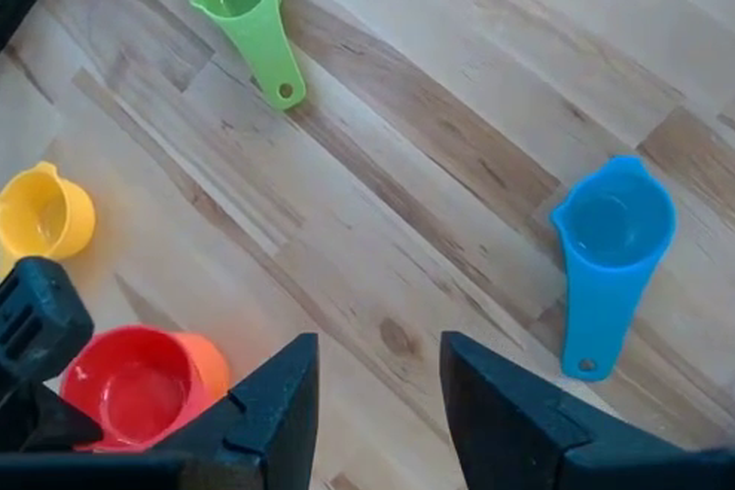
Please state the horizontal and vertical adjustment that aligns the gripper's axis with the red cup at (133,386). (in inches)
The gripper should go 6 in to the left and 6 in down.

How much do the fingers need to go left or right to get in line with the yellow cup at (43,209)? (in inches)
Something like 10 in to the left.

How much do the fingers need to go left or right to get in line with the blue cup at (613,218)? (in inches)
Something like 6 in to the right.

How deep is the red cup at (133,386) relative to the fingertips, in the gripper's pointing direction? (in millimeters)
203 mm.

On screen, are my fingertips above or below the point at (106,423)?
The fingertips appear above the point at (106,423) in the photo.

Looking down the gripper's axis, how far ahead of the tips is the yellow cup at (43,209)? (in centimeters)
Around 30 cm to go.

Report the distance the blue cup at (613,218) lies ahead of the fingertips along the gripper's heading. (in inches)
8 in more.

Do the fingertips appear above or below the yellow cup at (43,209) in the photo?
In the photo, the fingertips are below the yellow cup at (43,209).

